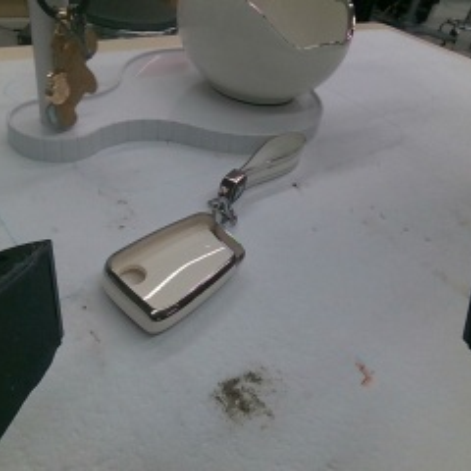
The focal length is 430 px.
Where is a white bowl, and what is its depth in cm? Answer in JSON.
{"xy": [267, 46], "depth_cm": 28.4}
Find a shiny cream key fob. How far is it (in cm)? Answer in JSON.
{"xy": [169, 269], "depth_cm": 19.6}
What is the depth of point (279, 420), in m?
0.162
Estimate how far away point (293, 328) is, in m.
0.196
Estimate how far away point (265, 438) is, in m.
0.156
